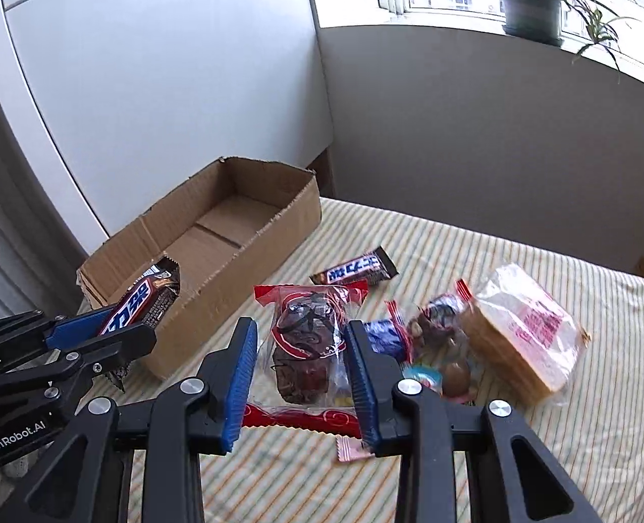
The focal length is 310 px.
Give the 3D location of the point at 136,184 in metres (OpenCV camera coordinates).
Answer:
(-0.246, -0.101, 0.352)

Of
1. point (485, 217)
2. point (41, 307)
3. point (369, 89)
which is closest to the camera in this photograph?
point (41, 307)

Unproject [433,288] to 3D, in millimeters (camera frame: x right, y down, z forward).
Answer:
(105, 26, 278)

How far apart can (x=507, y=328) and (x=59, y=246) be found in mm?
574

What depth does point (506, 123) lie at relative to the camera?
1.773ft

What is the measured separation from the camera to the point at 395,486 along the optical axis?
0.548ft

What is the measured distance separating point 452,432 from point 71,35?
0.447m

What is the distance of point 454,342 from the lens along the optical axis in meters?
0.239

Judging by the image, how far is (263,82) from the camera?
505 millimetres

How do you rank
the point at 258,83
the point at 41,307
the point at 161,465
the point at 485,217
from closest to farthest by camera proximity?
the point at 161,465, the point at 41,307, the point at 258,83, the point at 485,217

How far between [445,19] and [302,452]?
4.585ft

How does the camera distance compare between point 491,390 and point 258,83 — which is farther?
point 258,83

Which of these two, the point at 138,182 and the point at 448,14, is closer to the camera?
the point at 138,182

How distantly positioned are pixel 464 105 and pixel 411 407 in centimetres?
68.2

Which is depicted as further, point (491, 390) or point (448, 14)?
point (448, 14)

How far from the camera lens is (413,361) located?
22.8cm

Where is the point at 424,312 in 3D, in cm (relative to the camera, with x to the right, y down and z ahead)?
(8.1, 4.1, 23.6)

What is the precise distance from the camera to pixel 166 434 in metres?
0.057

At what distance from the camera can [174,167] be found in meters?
0.401

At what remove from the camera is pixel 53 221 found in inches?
13.35

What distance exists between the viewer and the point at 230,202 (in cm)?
41.2

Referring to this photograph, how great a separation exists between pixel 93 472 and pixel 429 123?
76.2cm

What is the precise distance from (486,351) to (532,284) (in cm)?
7.3
